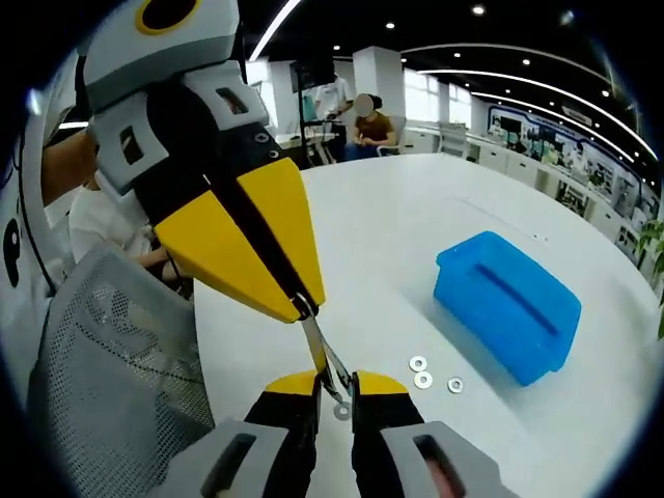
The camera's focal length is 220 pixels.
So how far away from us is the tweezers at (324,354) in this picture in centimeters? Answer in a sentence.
The distance between the camera and the tweezers at (324,354) comes out to 8.2 cm.
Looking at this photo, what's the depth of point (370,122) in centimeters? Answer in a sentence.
Point (370,122) lies at roughly 191.4 cm from the camera.
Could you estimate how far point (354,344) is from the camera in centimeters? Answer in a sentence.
The distance between the lens and point (354,344) is 19.5 cm.
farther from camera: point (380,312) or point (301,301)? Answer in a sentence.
Between point (380,312) and point (301,301), the object deeper in the scene is point (380,312).
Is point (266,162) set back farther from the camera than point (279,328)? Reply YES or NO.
NO
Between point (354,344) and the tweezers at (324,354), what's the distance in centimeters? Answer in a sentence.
Measured in 3D, the distance from point (354,344) to the tweezers at (324,354) is 12.2 cm.
